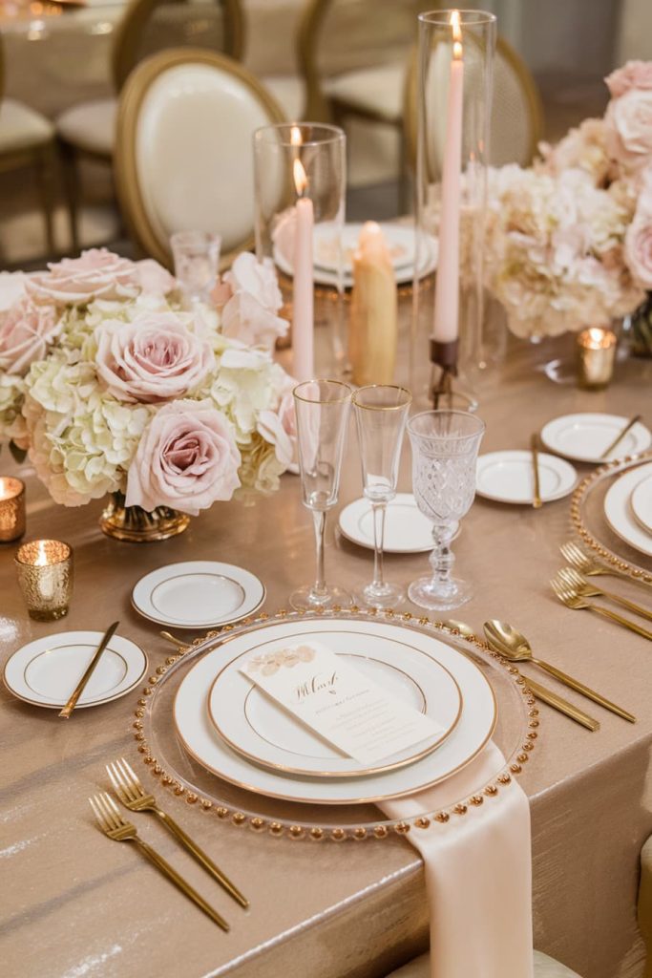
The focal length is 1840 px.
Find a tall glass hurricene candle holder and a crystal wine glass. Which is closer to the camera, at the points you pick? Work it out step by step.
Tall glass hurricene candle holder: pixel (452, 195), depth ~ 205.0 cm
Crystal wine glass: pixel (321, 475), depth ~ 169.1 cm
Compare the depths: 169.1 < 205.0
Closer to the camera: crystal wine glass
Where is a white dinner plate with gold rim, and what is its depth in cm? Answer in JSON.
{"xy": [333, 786], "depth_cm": 146.7}
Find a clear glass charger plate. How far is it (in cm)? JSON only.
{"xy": [316, 815], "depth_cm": 146.6}
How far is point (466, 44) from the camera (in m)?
2.052
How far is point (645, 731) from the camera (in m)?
1.576
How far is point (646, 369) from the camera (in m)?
2.314
